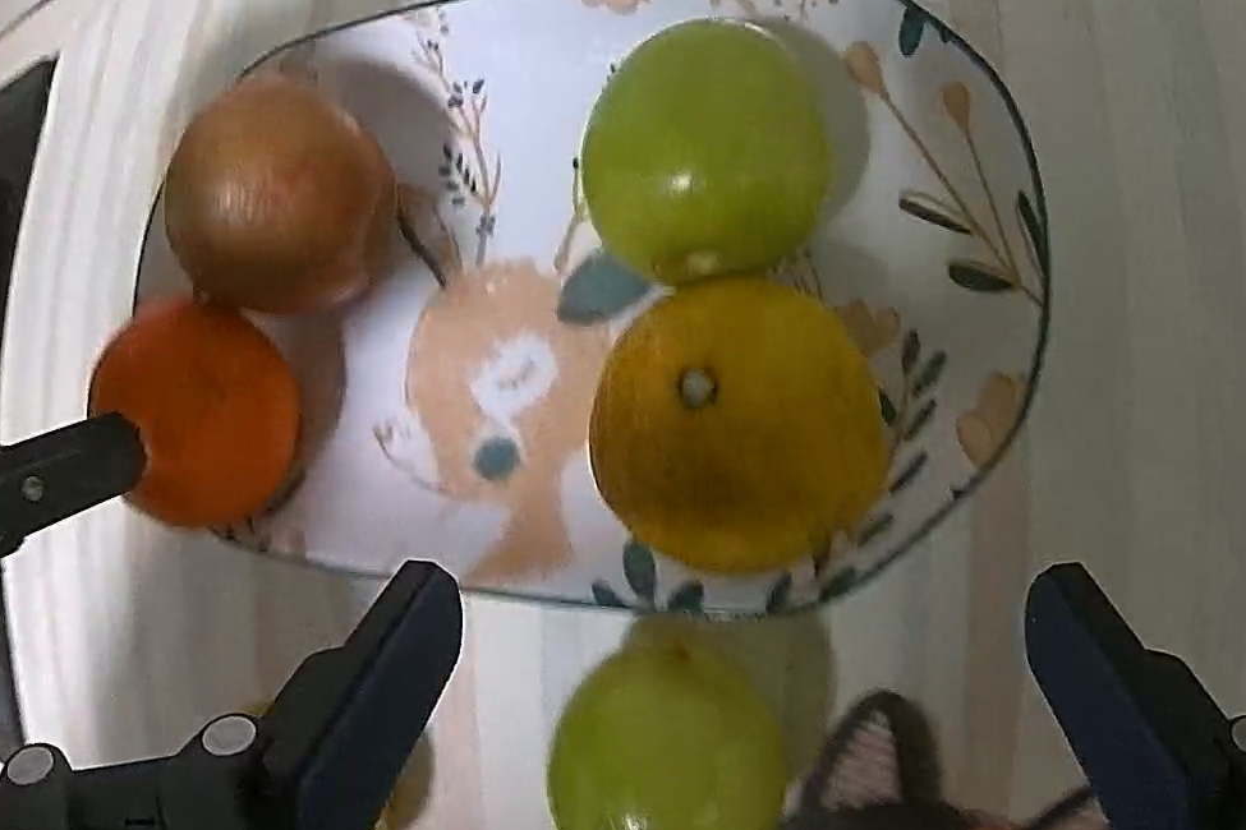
- If the robot picked up the lemon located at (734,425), would it need to carry it left or right to reach the round orange located at (208,396)?
- Left
- Is the lemon wider than a width of 100 millimetres?
- No
- The green apple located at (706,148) is where the round orange located at (208,396) has to end up. Which way does it move, left or right?
- Right
- To be placed on the round orange located at (208,396), does the green apple have to go down or up in the frame?
- Down
